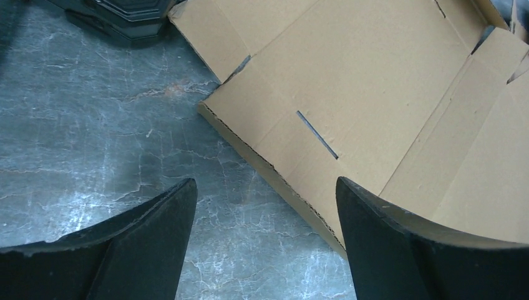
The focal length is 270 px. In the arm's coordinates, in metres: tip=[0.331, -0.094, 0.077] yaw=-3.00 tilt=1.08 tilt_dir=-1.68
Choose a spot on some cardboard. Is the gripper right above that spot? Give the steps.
Cardboard: pixel (366, 99)
Spot straight below the gripper: (230, 186)
Error right in the picture ≈ 0.143 m
Error up in the picture ≈ 0.088 m
Picture right, in the arm's axes = (cos(yaw), sin(yaw)) = (cos(-3.00), sin(-3.00)) = (-0.990, -0.141)
Picture up, in the arm's axes = (-sin(yaw), cos(yaw)) = (0.141, -0.990)
Move = error right × picture right + error up × picture up = 0.143 × (-0.990, -0.141) + 0.088 × (0.141, -0.990) = (-0.129, -0.107) m
Goal = tip + move = (0.331, -0.094) + (-0.129, -0.107) = (0.202, -0.201) m
Distance to move = √((-0.129)² + (-0.107)²) = 0.168 m
Lined up (within 0.02 m)? 0.168 ≥ 0.02, so no
